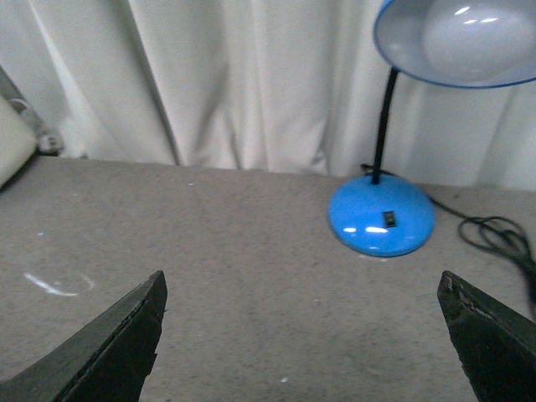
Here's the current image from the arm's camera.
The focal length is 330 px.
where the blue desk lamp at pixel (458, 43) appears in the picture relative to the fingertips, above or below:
Above.
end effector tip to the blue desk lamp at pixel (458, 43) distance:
7.0 in.
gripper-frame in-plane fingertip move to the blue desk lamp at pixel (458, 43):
4.0 in right / 2.2 in up.
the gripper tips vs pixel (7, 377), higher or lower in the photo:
Higher.
